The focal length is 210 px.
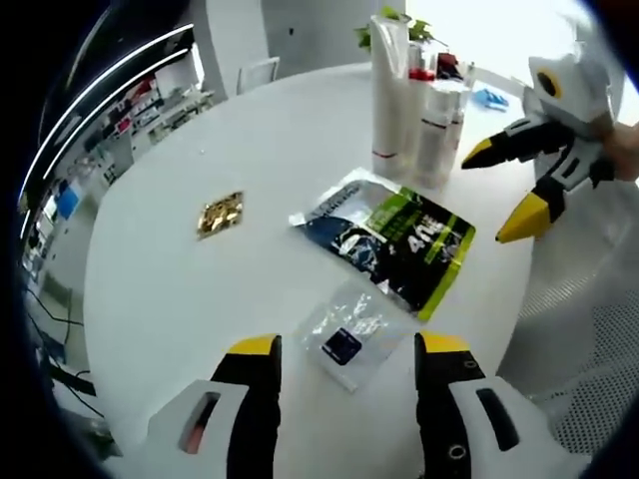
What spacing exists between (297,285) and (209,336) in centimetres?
9.5

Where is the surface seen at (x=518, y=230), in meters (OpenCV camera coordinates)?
(0.126, -0.011, 0.110)

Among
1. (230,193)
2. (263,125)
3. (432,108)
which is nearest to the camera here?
(432,108)

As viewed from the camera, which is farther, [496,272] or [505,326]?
[496,272]

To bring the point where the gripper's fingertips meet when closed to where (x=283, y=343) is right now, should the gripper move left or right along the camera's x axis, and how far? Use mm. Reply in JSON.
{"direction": "left", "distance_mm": 41}

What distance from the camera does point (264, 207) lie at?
0.231 meters

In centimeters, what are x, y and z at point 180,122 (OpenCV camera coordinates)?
(-275.7, -211.9, 236.4)

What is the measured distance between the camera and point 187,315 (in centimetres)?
15.8

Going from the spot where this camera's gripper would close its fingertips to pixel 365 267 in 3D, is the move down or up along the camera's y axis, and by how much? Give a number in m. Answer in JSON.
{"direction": "up", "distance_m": 0.032}

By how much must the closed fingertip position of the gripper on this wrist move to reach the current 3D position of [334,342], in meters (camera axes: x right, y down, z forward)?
(-0.001, 0.020, 0.018)

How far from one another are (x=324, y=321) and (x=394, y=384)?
0.232 ft

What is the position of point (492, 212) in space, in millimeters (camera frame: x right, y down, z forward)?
(181, -40, 203)

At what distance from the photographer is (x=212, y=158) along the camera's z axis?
333mm

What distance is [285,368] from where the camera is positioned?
0.133 metres

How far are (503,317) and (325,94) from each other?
2.150 ft

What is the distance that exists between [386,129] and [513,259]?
0.189 meters

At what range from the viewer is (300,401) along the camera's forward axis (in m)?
0.118

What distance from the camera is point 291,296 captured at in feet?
0.545

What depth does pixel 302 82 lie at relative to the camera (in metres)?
0.688

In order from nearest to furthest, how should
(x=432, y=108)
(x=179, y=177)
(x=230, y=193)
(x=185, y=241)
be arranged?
(x=432, y=108), (x=185, y=241), (x=230, y=193), (x=179, y=177)

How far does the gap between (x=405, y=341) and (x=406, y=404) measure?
49 mm

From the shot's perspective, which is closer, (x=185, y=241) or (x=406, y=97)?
(x=406, y=97)

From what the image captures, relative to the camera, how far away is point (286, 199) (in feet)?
0.769

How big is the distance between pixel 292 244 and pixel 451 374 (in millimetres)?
168

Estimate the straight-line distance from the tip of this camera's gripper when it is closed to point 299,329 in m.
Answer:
0.041

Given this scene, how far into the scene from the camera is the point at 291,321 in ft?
0.505

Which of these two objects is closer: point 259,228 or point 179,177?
point 259,228
